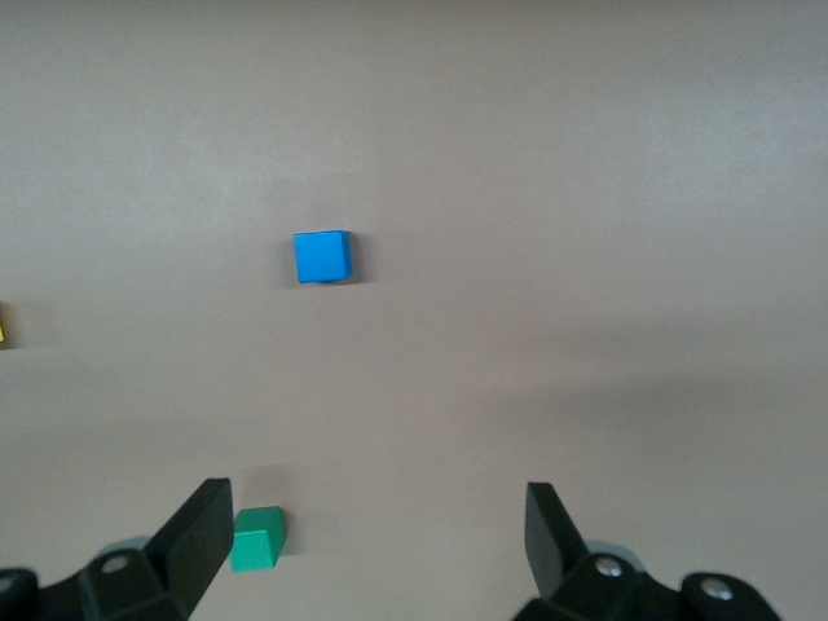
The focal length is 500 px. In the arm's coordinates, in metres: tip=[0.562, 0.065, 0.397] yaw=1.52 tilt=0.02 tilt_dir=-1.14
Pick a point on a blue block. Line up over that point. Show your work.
Blue block: at (324, 251)
Where the gripper would land: (410, 320)
Error right in the image ≈ -0.084 m
Error up in the image ≈ 0.078 m
Image right, in the arm's axes = (cos(yaw), sin(yaw)) = (cos(1.52), sin(1.52)) = (0.051, 0.999)
Image up, in the arm's axes = (-sin(yaw), cos(yaw)) = (-0.999, 0.051)
Move = error right × image right + error up × image up = -0.084 × (0.051, 0.999) + 0.078 × (-0.999, 0.051) = (-0.082, -0.080) m
Target = tip + move = (0.562, 0.065) + (-0.082, -0.080) = (0.480, -0.015) m
Distance to move = √((-0.082)² + (-0.080)²) = 0.115 m
Lined up before the move (within 0.02 m)? 0.115 ≥ 0.02, so no
